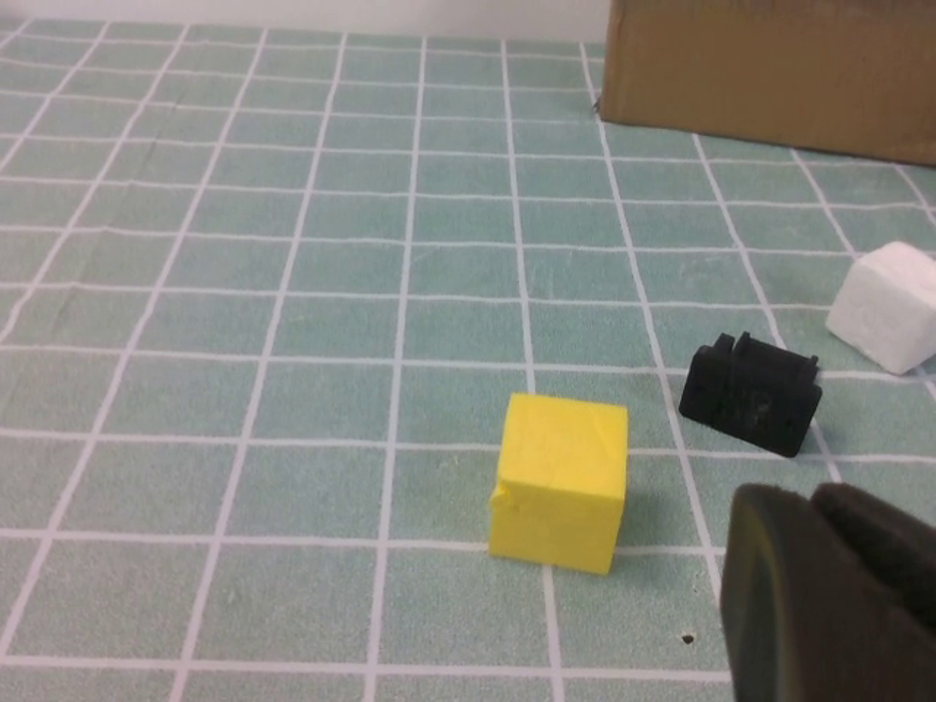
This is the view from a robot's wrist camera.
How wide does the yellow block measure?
0.035 m
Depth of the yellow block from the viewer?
0.237 m
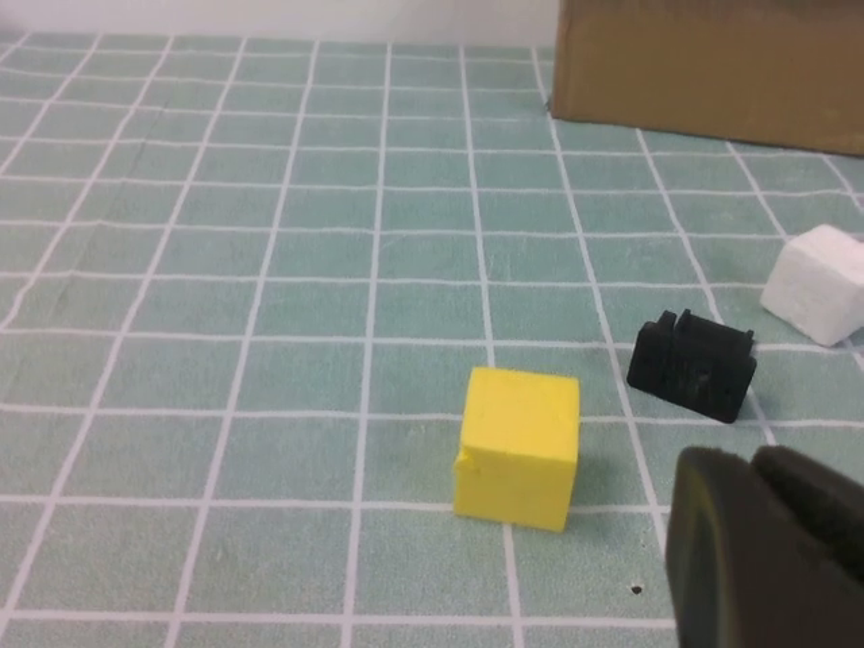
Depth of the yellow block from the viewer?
0.240 m
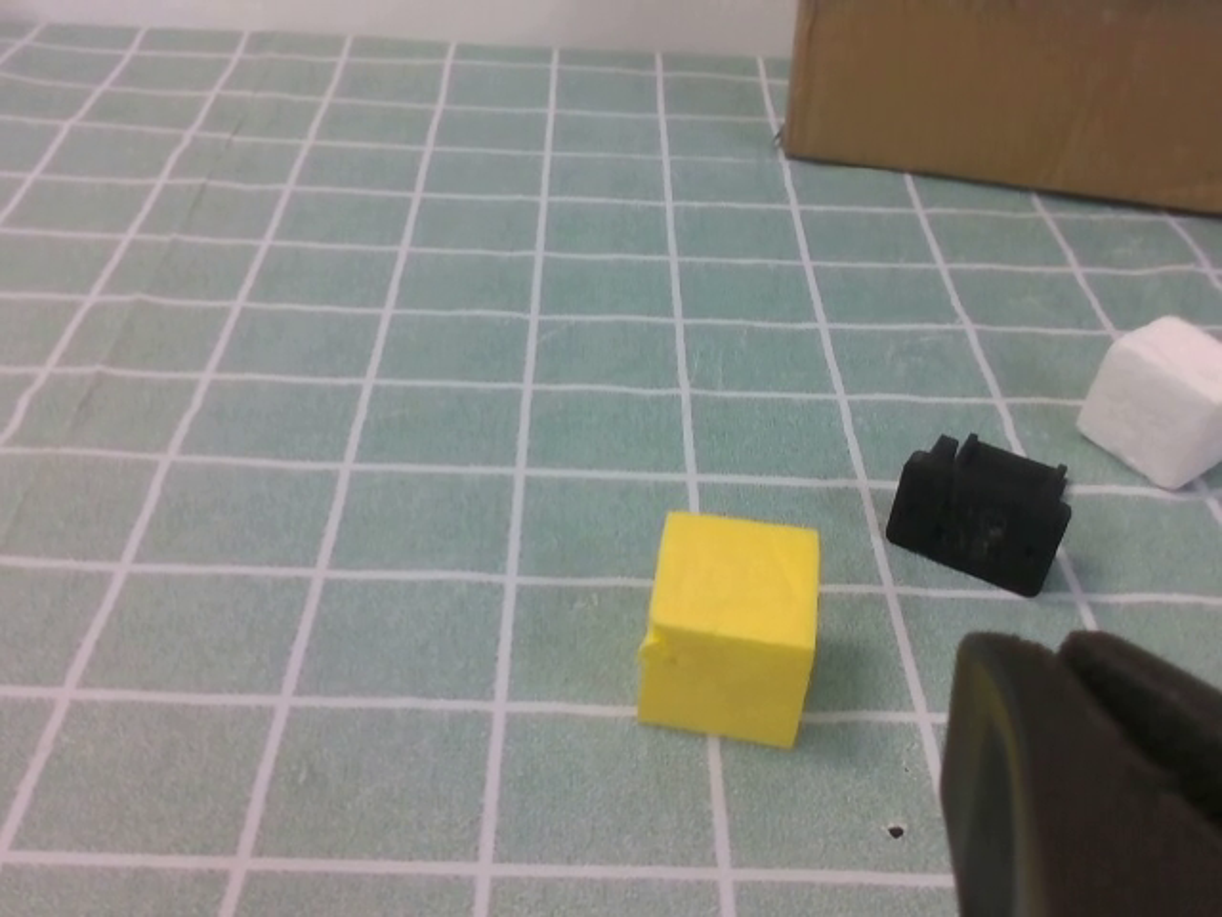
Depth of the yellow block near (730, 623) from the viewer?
0.239 m
